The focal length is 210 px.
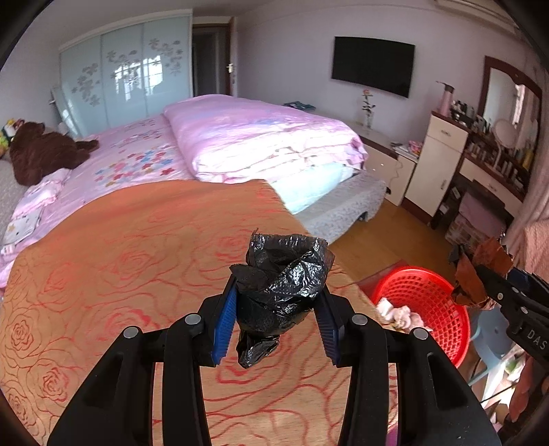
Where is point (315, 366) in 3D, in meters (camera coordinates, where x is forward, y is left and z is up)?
(0.163, -0.038, -0.128)

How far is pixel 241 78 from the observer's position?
3.26 meters

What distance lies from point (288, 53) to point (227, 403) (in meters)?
3.21

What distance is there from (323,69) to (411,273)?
246.3 centimetres

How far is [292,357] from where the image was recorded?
0.560ft

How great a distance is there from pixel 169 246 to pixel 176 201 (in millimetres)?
113

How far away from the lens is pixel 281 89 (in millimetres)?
2569

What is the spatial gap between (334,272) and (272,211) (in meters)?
0.14

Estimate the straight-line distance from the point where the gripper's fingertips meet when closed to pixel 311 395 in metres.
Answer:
0.12

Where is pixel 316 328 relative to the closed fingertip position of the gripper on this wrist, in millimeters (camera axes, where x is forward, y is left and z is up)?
(64, -43, -66)

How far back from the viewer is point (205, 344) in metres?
0.06

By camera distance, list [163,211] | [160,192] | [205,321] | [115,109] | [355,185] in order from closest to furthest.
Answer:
[205,321] → [163,211] → [160,192] → [355,185] → [115,109]

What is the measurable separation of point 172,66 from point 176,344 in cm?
374.6

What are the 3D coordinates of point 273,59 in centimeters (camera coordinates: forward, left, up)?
(238.7, 0.5, 249.8)

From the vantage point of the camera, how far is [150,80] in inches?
88.71

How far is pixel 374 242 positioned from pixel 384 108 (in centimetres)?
129.9

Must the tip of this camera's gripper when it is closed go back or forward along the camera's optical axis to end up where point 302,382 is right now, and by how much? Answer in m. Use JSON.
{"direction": "forward", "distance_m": 0.021}

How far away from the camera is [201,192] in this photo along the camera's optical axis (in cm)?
37.0

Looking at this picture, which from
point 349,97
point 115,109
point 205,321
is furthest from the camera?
point 115,109

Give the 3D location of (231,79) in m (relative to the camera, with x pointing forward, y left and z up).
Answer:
(2.923, 0.742, 2.567)

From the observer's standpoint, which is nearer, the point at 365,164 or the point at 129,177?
the point at 129,177

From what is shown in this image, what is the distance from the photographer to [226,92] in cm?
318.6

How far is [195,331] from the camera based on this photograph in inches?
2.64

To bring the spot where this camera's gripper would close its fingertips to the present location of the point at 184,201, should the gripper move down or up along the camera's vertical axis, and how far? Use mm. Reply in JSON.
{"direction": "up", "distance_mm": 83}

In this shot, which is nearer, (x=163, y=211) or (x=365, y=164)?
(x=163, y=211)

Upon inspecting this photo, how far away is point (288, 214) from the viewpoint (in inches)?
13.12

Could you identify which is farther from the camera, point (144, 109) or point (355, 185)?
point (144, 109)
